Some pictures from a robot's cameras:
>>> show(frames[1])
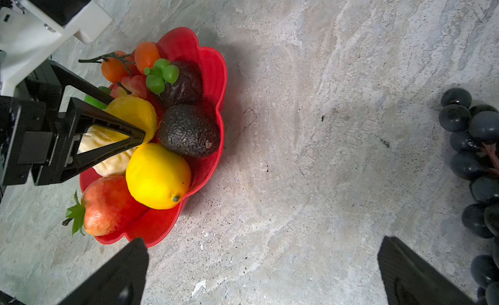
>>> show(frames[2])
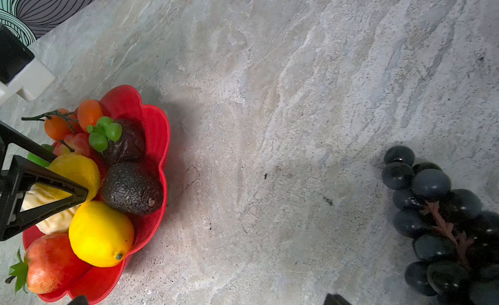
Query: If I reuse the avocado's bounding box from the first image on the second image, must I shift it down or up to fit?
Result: down
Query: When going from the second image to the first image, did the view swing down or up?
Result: down
